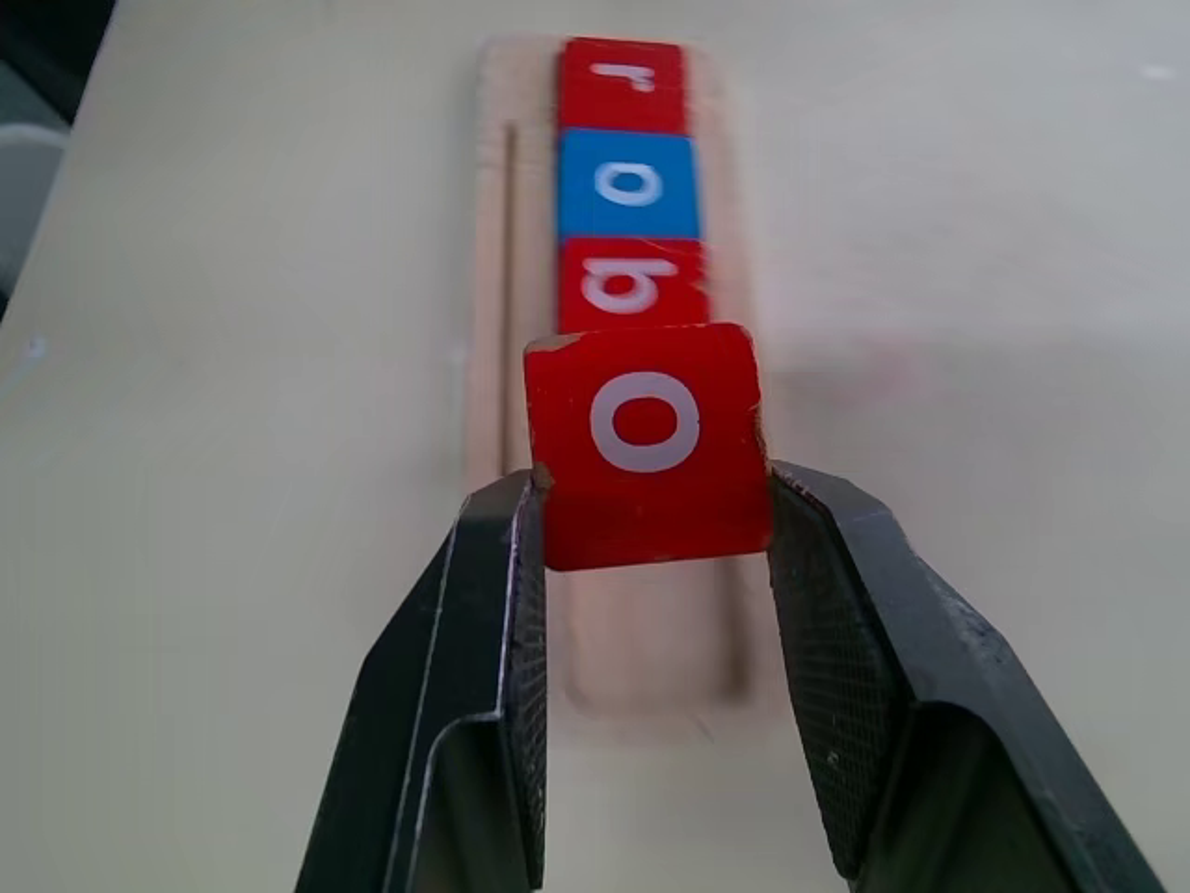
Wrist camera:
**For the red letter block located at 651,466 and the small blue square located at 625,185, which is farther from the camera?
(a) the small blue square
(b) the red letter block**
a

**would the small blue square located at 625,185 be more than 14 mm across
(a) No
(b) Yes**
b

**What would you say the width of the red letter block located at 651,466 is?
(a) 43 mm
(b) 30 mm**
b

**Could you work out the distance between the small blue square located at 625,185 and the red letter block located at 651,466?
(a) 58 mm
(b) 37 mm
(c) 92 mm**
c

